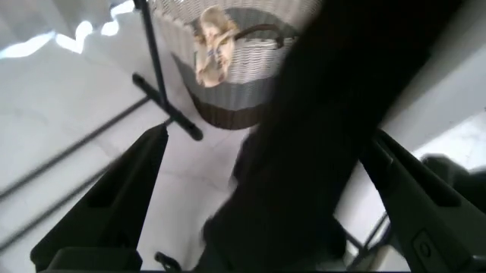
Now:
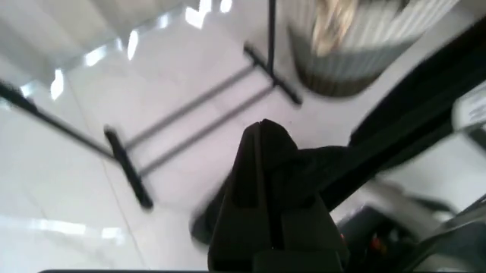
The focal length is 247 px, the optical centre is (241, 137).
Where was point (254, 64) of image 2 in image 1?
[147, 99]
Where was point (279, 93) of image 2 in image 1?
[177, 129]
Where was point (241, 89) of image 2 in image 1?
[133, 126]
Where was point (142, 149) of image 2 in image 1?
out of view
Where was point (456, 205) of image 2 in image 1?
[354, 217]
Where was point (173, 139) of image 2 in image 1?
[44, 199]
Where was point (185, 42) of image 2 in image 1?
[59, 74]
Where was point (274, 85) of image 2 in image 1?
[171, 121]
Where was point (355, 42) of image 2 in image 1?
[243, 72]
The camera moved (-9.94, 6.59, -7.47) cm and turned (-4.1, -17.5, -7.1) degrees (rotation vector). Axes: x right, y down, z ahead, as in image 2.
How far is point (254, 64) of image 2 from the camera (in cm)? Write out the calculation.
Match in image 1: (147, 99)
Lens distortion: small
Without the rotation = (147, 99) rotated by (4.1, 17.5, 7.1) degrees = (232, 77)
Disparity in x = 232 - 254 = -22 px
Pixels from centre = 232 - 241 = -9 px
Depth = (focal length × move right - pixels from centre × move ahead) / disparity = (247 × (-9.94) - (-9) × (-7.47)) / (-22) = (-2455.18 - 67.23) / (-22) = -2522.41 / (-22) = 114.7 cm
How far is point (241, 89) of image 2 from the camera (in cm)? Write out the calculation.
Match in image 1: (133, 126)
Lens distortion: small
Without the rotation = (133, 126) rotated by (4.1, 17.5, 7.1) degrees = (217, 102)
Disparity in x = 217 - 241 = -24 px
Pixels from centre = 217 - 241 = -24 px
Depth = (focal length × move right - pixels from centre × move ahead) / disparity = (247 × (-9.94) - (-24) × (-7.47)) / (-24) = (-2455.18 - 179.28) / (-24) = -2634.46 / (-24) = 109.8 cm
